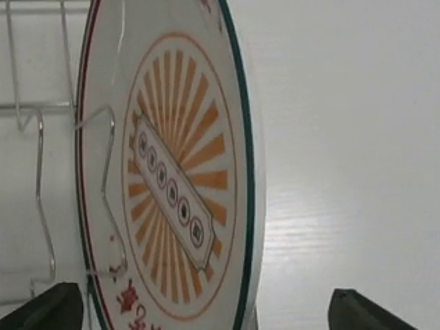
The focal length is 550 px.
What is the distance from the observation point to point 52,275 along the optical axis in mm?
319

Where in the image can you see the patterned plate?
(174, 203)

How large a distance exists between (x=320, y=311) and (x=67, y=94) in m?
0.214

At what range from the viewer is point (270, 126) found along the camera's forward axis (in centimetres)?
36.8

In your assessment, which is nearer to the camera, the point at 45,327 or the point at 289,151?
the point at 45,327

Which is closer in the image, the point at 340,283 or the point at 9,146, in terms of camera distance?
the point at 9,146

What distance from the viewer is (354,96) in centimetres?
38.7

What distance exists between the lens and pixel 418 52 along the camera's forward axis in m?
0.404

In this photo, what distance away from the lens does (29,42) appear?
1.115 feet

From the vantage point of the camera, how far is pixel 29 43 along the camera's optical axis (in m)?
0.340

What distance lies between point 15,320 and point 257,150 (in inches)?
2.91

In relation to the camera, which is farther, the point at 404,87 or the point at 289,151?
the point at 404,87

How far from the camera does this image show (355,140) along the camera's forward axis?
38.3 cm

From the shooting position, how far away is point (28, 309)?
12.0cm

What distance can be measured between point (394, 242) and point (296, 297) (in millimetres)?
82

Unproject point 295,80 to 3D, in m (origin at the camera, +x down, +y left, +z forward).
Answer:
(-0.056, -0.050, 0.378)

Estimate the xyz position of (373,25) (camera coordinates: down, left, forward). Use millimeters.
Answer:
(-98, -109, 399)

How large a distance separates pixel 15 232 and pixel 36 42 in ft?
0.383
